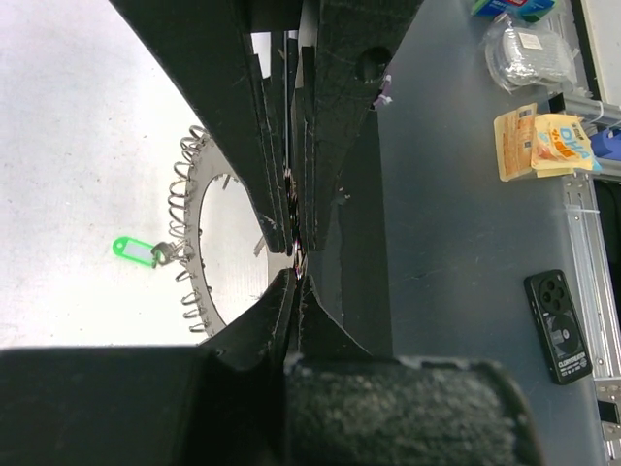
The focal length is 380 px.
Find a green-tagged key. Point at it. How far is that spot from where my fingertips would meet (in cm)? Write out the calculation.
Where the fingertips would meet: pixel (295, 281), depth ≈ 14.9 cm
Green-tagged key: pixel (128, 248), depth ≈ 40.6 cm
Ahead = object depth - fingertip depth = 40.6 - 14.9 = 25.7 cm
Right of the fingertips ≈ -18.8 cm
Down from the fingertips ≈ -0.6 cm
Distance = sqrt(ahead^2 + right^2 + down^2) = sqrt(25.7^2 + (-18.8)^2 + (-0.6)^2) = 31.8 cm
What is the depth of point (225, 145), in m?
0.097
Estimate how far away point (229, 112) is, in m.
0.088
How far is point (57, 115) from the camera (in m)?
0.407
